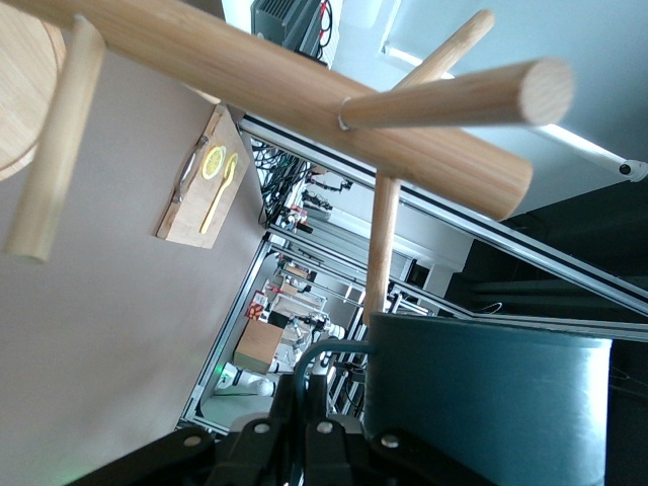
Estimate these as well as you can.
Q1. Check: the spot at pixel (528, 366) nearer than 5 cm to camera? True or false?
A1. false

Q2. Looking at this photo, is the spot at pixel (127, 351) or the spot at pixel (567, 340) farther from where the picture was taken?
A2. the spot at pixel (127, 351)

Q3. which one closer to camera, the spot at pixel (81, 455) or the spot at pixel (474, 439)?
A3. the spot at pixel (474, 439)

